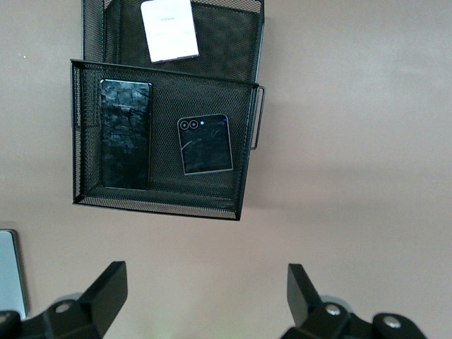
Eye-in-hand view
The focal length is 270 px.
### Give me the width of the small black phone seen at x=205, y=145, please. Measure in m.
0.070m

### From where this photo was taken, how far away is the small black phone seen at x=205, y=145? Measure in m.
0.387m

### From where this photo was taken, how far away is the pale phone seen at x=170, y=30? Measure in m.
0.437m

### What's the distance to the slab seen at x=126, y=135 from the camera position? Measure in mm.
396mm

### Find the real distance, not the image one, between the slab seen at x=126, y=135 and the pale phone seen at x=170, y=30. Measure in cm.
18.8cm

